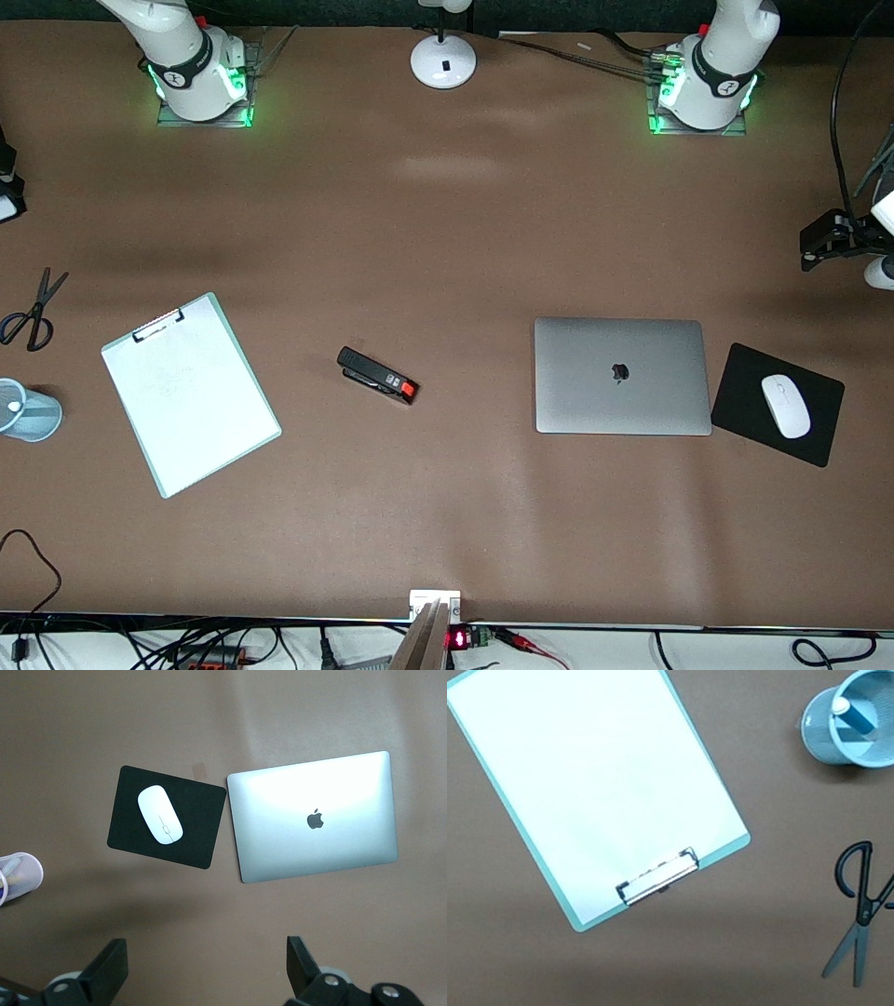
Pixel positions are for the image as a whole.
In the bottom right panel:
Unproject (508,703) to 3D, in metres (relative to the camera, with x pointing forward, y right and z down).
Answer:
(0.593, -0.176, -0.146)

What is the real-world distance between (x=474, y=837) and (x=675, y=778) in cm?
23.2

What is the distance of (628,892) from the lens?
0.610m

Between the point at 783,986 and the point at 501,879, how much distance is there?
34.2 centimetres

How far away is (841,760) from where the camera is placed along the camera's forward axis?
1.832 feet

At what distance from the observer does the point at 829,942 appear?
628mm

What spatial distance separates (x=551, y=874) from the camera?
608 millimetres

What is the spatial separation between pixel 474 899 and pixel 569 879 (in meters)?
0.112

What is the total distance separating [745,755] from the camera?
60.9cm

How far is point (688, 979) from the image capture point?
0.624m

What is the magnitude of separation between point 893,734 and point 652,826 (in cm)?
25.8

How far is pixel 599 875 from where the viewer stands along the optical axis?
0.610m

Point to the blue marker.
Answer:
[853,716]

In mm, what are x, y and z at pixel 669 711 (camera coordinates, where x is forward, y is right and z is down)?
(601, -2, -135)

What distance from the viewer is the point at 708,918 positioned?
620 millimetres
